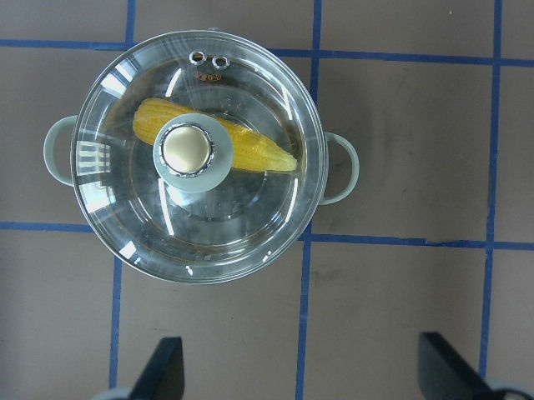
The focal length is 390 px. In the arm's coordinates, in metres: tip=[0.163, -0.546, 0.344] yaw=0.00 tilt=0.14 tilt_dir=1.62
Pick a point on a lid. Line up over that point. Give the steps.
Lid: pixel (198, 160)
Spot straight below the gripper: (281, 257)
Offset right in the picture ≈ -0.067 m
Offset up in the picture ≈ 0.098 m
Picture right, in the arm's axes = (cos(yaw), sin(yaw)) = (cos(0.00), sin(0.00)) = (1.000, 0.000)
Picture up, in the arm's axes = (-sin(yaw), cos(yaw)) = (0.000, 1.000)
Move = offset right · picture right + offset up · picture up = -0.067 · (1.000, 0.000) + 0.098 · (0.000, 1.000) = (-0.067, 0.098) m
New position = tip + move = (0.163, -0.546) + (-0.067, 0.098) = (0.096, -0.448) m
Length of the move = √((-0.067)² + 0.098²) = 0.119 m
Lined up to begin with (within 0.02 m)? 0.119 ≥ 0.02, so no
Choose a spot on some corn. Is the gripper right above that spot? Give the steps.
Corn: pixel (256, 153)
Spot straight below the gripper: (281, 257)
Offset right in the picture ≈ -0.026 m
Offset up in the picture ≈ 0.121 m
Picture right, in the arm's axes = (cos(yaw), sin(yaw)) = (cos(0.00), sin(0.00)) = (1.000, 0.000)
Picture up, in the arm's axes = (-sin(yaw), cos(yaw)) = (0.000, 1.000)
Move = offset right · picture right + offset up · picture up = -0.026 · (1.000, 0.000) + 0.121 · (0.000, 1.000) = (-0.026, 0.121) m
New position = tip + move = (0.163, -0.546) + (-0.026, 0.121) = (0.137, -0.425) m
Length of the move = √((-0.026)² + 0.121²) = 0.124 m
Lined up (within 0.02 m)? 0.124 ≥ 0.02, so no
